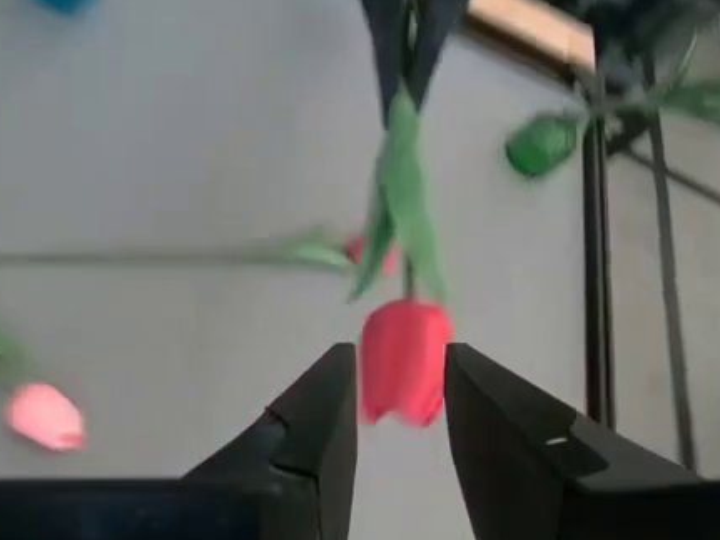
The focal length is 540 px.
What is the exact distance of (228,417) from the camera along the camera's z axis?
398 mm

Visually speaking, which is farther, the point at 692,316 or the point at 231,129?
the point at 692,316

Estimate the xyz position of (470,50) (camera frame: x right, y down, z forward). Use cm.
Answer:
(13.8, -27.5, 67.9)

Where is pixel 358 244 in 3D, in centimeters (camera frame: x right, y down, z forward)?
(-0.2, -2.3, 50.3)

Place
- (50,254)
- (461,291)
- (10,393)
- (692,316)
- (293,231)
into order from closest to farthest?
(10,393), (50,254), (293,231), (461,291), (692,316)

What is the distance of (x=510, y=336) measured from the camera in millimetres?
535

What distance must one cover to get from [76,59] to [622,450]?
0.53 metres

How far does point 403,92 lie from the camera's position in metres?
0.24

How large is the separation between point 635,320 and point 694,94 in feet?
5.29

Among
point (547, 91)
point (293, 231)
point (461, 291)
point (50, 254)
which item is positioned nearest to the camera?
point (50, 254)

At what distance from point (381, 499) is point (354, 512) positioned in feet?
0.08

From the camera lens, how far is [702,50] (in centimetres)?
270.5

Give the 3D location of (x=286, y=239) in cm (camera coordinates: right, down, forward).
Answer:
(-6.5, -2.7, 47.7)

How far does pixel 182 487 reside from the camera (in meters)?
0.04

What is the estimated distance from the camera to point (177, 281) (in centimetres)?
42.5

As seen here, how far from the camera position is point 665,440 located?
1.69m

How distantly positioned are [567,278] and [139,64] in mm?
484

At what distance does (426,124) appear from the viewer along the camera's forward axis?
1.973ft

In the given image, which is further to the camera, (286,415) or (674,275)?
(674,275)

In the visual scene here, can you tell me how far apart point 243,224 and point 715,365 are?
2.01 m

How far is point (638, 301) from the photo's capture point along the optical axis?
1901 millimetres

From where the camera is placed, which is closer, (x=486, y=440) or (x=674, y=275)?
(x=486, y=440)

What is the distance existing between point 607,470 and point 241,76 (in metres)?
0.53
